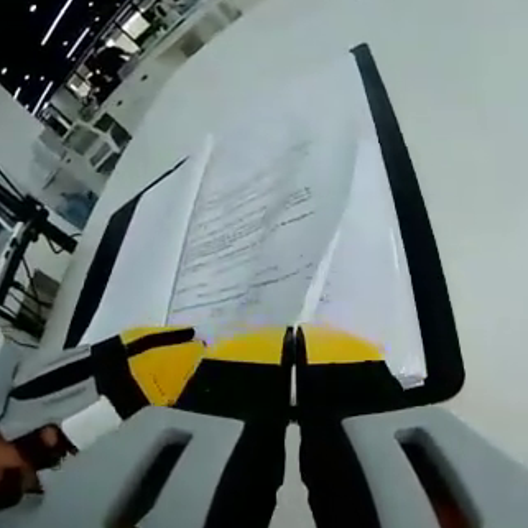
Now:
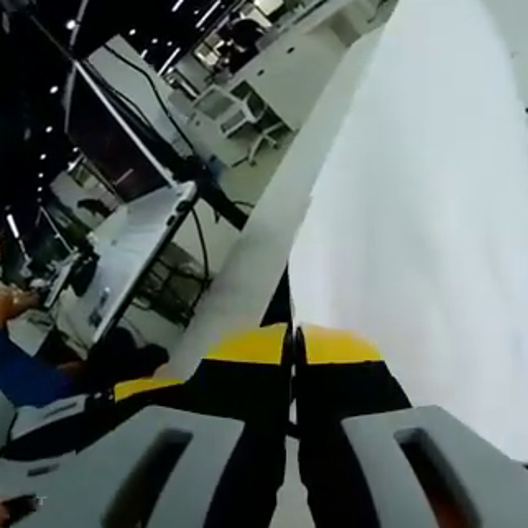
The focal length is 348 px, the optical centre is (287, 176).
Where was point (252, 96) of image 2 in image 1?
[115, 127]
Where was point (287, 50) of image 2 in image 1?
[141, 78]
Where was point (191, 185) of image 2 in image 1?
[20, 225]
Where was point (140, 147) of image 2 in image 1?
out of view
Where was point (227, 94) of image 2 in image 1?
[91, 128]
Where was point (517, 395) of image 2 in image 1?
hidden
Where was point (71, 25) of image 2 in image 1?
out of view
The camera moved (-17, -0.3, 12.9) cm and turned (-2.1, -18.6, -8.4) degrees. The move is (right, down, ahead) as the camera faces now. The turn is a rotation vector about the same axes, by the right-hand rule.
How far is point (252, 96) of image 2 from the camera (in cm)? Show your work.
Match in image 1: (115, 127)
Lens distortion: too large to triangulate
Estimated depth: about 316.4 cm
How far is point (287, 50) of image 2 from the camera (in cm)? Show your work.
Match in image 1: (141, 78)
Lens distortion: too large to triangulate
Estimated depth: about 264.7 cm
